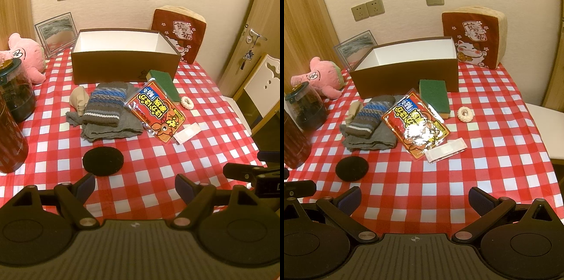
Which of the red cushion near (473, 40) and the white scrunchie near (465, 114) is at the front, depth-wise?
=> The white scrunchie
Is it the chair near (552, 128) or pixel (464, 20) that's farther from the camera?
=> The chair near (552, 128)
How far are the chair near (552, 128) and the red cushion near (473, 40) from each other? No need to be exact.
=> 674 millimeters
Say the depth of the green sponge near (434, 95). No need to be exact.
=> 415 millimeters
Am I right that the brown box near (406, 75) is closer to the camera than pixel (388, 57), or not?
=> Yes
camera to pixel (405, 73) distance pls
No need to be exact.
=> 465 millimeters
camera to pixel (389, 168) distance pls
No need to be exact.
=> 356 millimeters
